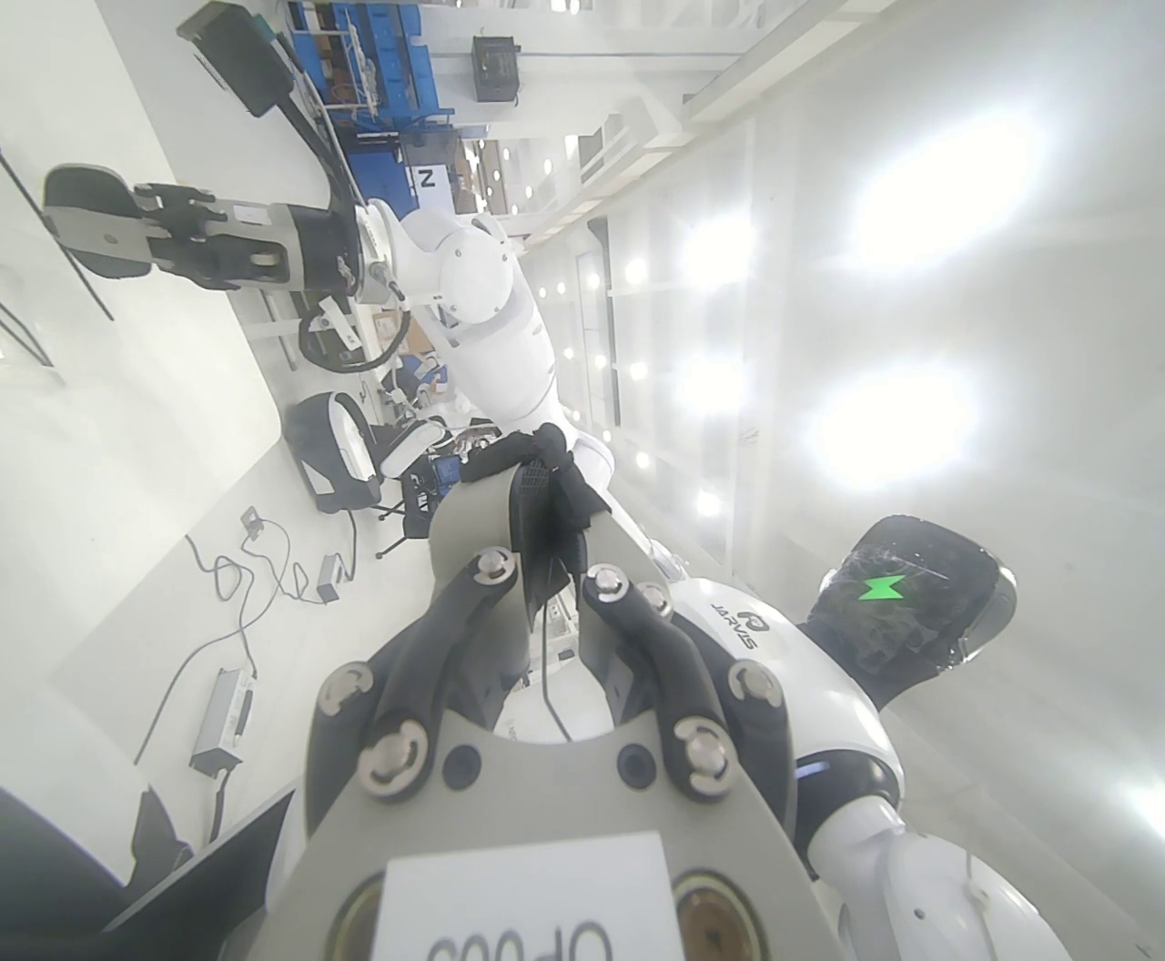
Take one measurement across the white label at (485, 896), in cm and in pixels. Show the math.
Actual span ≈ 3.4 cm
Opposite edges: (379, 896), (672, 896)
Span in the image = 672 − 379 = 293 px
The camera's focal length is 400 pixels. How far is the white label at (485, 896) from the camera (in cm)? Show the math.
Depth = focal length × actual span / span in the image = 400 × 3.4 / 293 = 4.6 cm
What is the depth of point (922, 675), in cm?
51.1
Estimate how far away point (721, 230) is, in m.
4.701
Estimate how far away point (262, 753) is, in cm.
144.1
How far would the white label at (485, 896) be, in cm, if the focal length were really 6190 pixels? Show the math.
Depth = focal length × actual span / span in the image = 6190 × 3.4 / 293 = 71.8 cm
